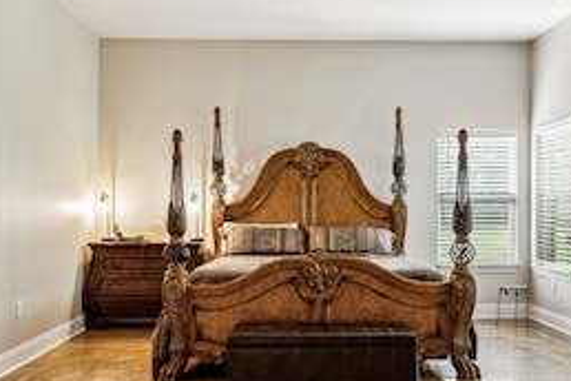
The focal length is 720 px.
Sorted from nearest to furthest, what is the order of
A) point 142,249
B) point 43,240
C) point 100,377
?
point 100,377
point 43,240
point 142,249

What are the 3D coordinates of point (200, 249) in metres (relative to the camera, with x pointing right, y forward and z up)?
(-0.84, 7.15, -0.59)

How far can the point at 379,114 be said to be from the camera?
298 inches

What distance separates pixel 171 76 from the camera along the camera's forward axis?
755 cm

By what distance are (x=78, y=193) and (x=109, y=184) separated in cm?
73

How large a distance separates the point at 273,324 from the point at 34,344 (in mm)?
2069

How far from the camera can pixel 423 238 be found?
7.50 meters

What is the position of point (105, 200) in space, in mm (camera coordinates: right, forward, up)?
(-1824, 7384, -112)

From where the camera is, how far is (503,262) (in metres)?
7.56

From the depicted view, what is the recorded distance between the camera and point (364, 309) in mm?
4822

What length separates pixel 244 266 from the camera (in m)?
5.21

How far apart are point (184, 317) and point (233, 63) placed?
11.6 ft

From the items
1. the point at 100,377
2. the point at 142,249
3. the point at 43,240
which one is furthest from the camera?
the point at 142,249

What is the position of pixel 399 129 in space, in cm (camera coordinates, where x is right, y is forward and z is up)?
(115, 724, 60)

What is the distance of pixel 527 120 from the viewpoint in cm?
761

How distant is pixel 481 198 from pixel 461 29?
176cm

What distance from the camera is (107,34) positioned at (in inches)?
291

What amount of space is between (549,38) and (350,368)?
4410mm

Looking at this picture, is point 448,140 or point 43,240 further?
point 448,140

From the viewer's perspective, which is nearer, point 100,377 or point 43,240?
point 100,377

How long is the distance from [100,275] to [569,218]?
4468 mm

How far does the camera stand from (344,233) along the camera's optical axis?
22.3ft

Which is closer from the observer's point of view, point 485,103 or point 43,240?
point 43,240
